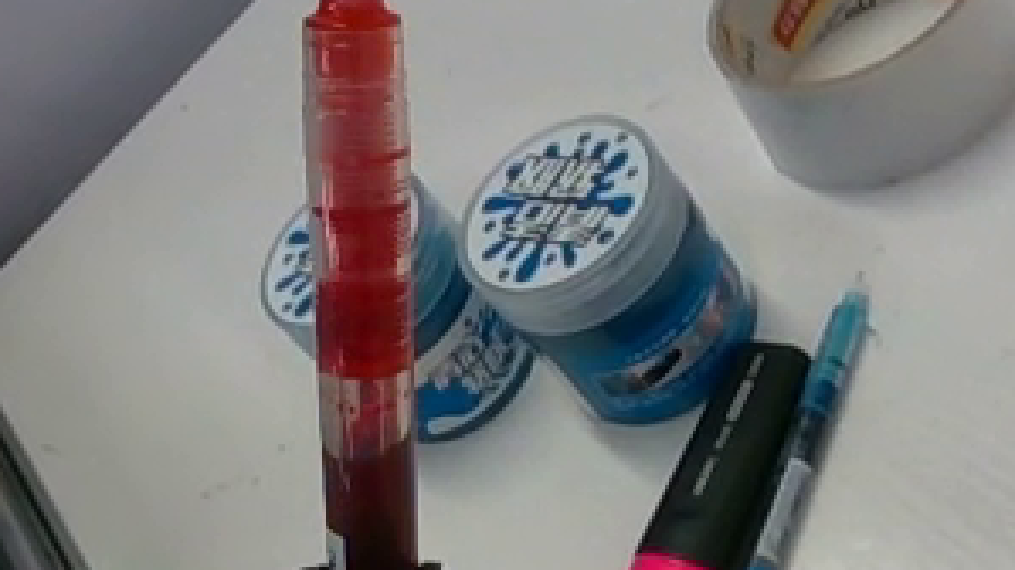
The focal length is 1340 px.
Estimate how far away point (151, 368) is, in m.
0.57
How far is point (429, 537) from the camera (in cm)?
43.0
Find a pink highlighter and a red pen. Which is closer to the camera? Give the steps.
Pink highlighter: pixel (697, 530), depth ≈ 35.6 cm
Red pen: pixel (361, 208), depth ≈ 12.2 cm
Comparison: 12.2 < 35.6
Answer: red pen
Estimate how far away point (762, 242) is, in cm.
41.4
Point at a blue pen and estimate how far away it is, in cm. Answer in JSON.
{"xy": [799, 463], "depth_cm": 35.8}
